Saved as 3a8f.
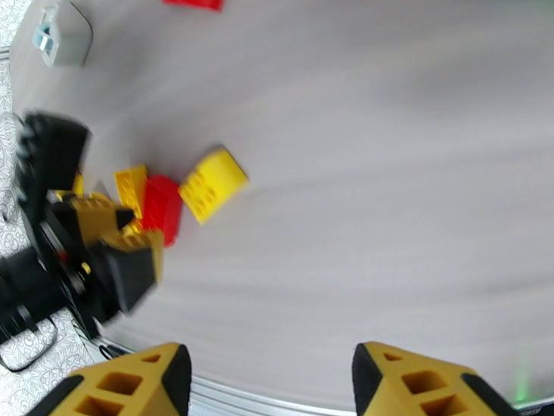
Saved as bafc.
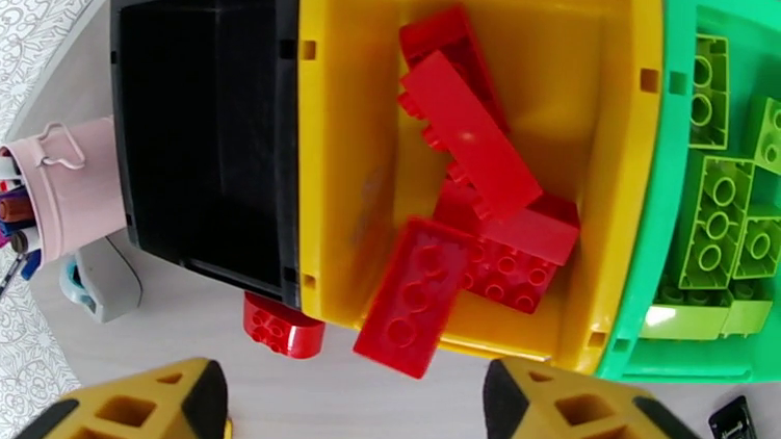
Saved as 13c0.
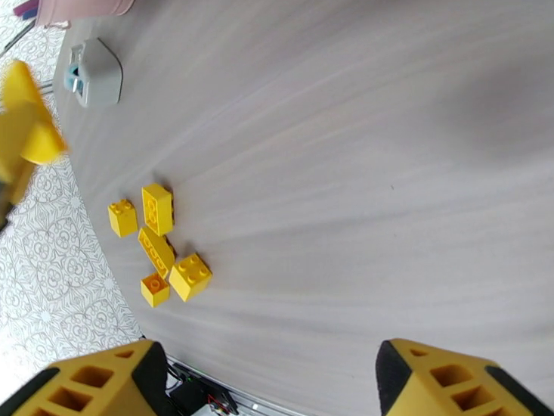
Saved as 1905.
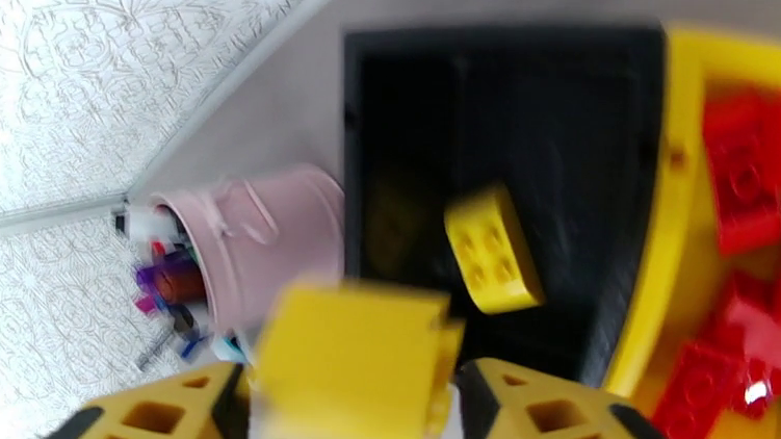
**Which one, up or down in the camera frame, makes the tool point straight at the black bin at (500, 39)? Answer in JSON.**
{"answer": "up"}

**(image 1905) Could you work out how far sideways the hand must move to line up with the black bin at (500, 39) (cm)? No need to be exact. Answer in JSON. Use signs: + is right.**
{"right_cm": 4}

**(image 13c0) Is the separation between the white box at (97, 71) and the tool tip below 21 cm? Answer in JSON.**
{"answer": false}

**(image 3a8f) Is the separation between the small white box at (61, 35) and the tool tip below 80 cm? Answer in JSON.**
{"answer": true}

